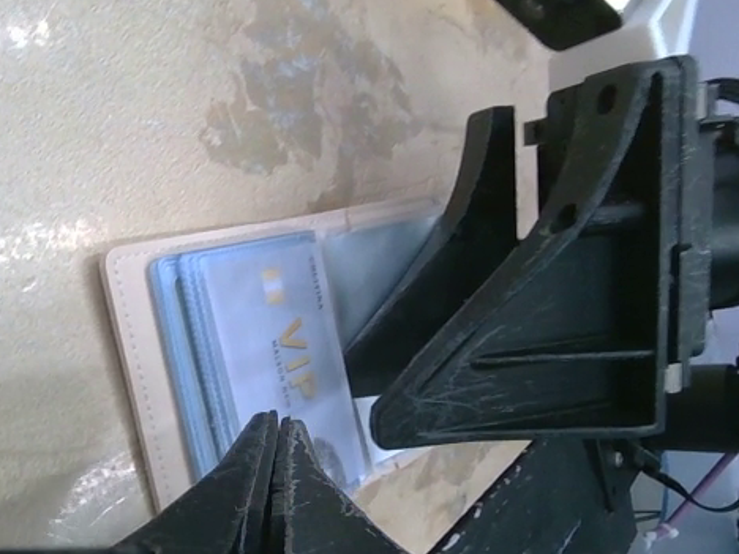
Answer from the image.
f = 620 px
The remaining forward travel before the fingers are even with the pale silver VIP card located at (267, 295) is 2.2 inches.
